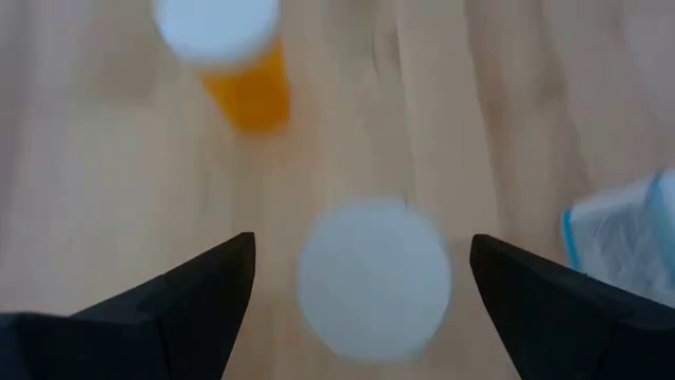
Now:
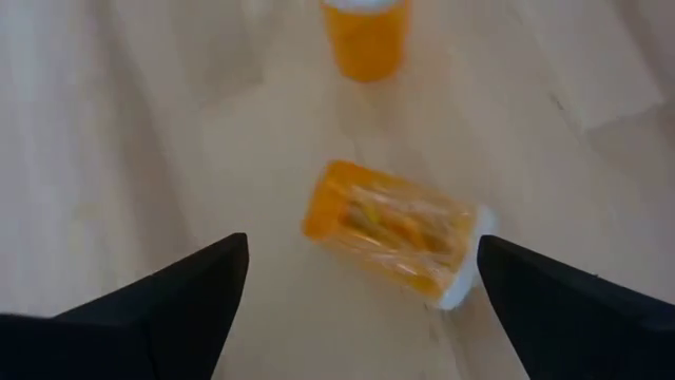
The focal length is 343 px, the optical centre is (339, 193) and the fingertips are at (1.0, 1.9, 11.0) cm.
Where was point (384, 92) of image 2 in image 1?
[263, 145]
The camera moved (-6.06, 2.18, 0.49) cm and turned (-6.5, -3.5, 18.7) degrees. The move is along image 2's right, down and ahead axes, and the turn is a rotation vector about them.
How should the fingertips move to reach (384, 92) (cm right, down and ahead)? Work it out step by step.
In image 1: (263, 145)
Lens distortion: small
Corrected for the turn = (263, 145) rotated by (6.5, 3.5, -18.7) degrees = (266, 130)
Disparity in x = 266 − 384 = -118 px
Pixels from centre = 266 − 339 = -73 px
Depth = (focal length × move right − pixels from centre × move ahead) / disparity = (343 × (-6.06) − (-73) × 0.49) / (-118) = (-2078.58 − (-35.77)) / (-118) = -2042.81 / (-118) = 17.3 cm
Right of the camera = (x − centre x) × depth / focal length = (384 − 339) × 17.3 / 343 = 2.3 cm
Down from the camera = (y − centre y) × depth / focal length = (92 − 193) × 17.3 / 343 = -5.1 cm
From the fingertips = (right, down, depth) − fingertips = (2.3, -5.1, 17.3) − (1.0, 1.9, 11.0) = (1.3, -7.0, 6.3) cm
Between the fingers? no
